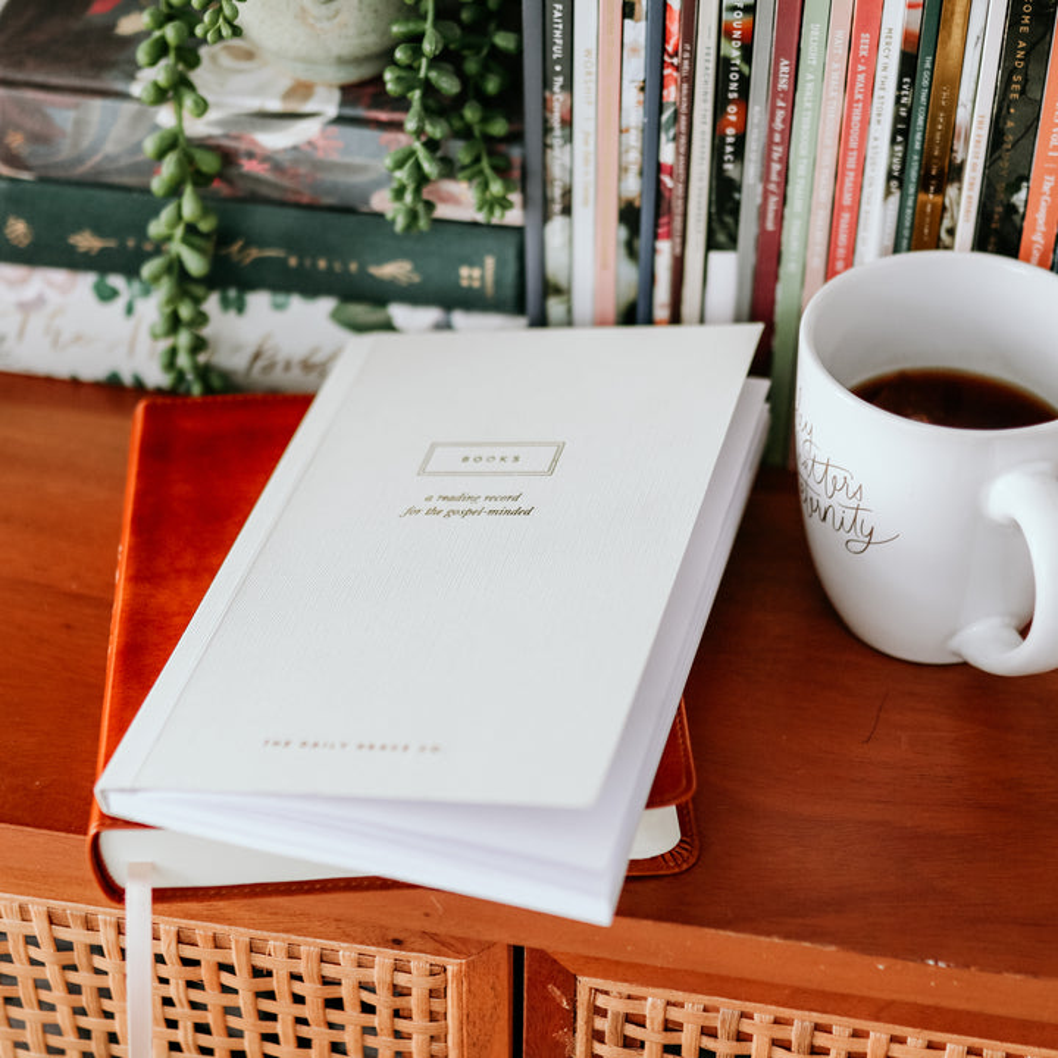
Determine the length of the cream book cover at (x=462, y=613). It comes to about 20.3 cm.
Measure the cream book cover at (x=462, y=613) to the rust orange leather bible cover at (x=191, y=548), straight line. Somewhere around 10.8 cm.
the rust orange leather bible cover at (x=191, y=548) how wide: Just about 16.1 cm.
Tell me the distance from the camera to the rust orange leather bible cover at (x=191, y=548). Around 57.1 cm.
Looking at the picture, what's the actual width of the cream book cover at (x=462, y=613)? About 13.8 cm across.
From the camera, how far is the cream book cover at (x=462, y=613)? Roughly 51.0 cm.
